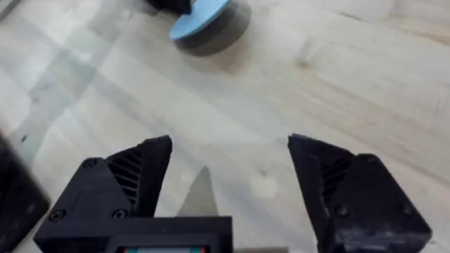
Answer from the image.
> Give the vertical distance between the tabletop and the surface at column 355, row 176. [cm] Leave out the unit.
9.1
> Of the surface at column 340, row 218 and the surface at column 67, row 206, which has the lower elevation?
surface at column 340, row 218
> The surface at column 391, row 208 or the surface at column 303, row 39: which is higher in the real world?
surface at column 391, row 208
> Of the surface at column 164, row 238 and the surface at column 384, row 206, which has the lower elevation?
surface at column 384, row 206
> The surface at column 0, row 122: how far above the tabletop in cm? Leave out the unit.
0.0
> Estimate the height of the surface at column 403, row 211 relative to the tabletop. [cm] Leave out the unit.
10.2
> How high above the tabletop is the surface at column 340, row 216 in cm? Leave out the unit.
11.0
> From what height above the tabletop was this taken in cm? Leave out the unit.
24.9
